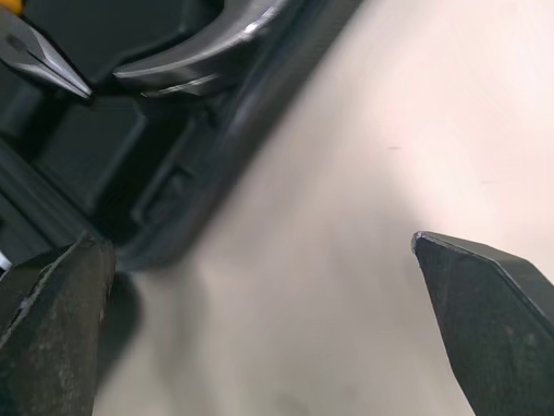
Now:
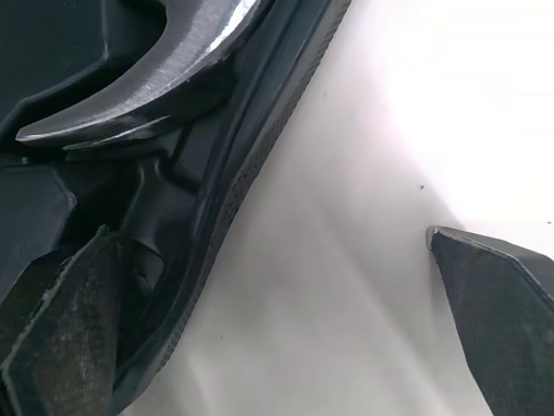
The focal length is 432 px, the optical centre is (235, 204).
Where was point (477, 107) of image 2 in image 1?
[447, 95]
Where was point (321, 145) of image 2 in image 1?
[323, 116]
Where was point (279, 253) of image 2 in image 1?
[279, 194]
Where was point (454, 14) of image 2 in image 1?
[437, 26]
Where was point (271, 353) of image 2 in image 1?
[261, 272]
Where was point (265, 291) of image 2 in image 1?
[264, 223]
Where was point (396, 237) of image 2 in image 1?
[371, 190]
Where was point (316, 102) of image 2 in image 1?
[324, 84]
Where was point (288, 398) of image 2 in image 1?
[269, 310]
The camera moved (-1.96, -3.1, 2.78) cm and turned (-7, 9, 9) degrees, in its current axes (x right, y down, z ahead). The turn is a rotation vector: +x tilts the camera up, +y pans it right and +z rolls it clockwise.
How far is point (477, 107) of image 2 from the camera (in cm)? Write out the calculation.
In image 1: (447, 95)
Lens distortion: small
With the camera's turn undone = (447, 95) rotated by (7, -9, -9) degrees = (352, 19)
Disparity in x = 352 - 477 = -125 px
Pixels from centre = 352 - 235 = 117 px
Depth = (focal length * move right - pixels from centre * move ahead) / disparity = (432 * (-1.96) - 117 * 2.78) / (-125) = (-846.72 - 325.26) / (-125) = -1171.98 / (-125) = 9.4 cm
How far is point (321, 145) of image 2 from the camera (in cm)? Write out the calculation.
In image 1: (323, 116)
Lens distortion: small
With the camera's turn undone = (323, 116) rotated by (7, -9, -9) degrees = (237, 54)
Disparity in y = 54 - 145 = -91 px
Pixels from centre = 54 - 204 = -150 px
Depth = (focal length * move down - pixels from centre * move ahead) / disparity = (432 * (-3.1) - (-150) * 2.78) / (-91) = (-1339.2 - (-417)) / (-91) = -922.2 / (-91) = 10.1 cm
